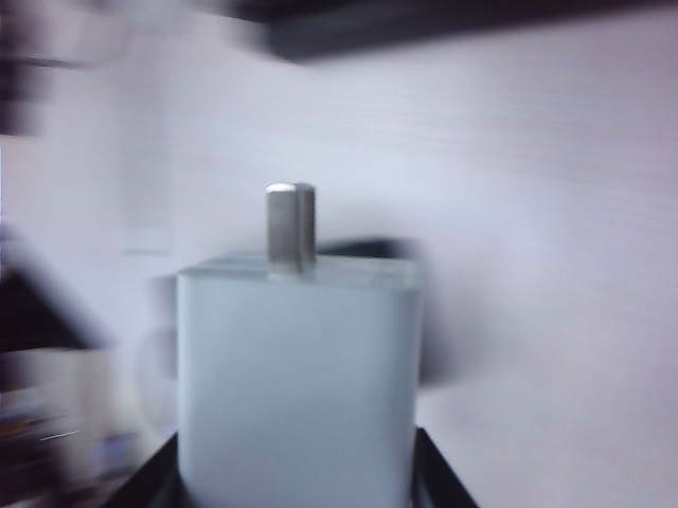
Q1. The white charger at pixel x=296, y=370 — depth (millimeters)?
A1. Estimated at 82 mm.

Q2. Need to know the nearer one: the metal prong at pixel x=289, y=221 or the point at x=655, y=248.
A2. The metal prong at pixel x=289, y=221 sits closer.

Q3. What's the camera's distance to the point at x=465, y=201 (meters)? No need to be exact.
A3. Around 0.21 m.

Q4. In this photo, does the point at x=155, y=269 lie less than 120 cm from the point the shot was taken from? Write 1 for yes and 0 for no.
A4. 1

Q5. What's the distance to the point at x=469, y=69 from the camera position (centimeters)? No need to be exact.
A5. Roughly 20 cm.

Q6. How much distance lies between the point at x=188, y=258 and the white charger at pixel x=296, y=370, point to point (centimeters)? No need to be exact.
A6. About 37 cm.

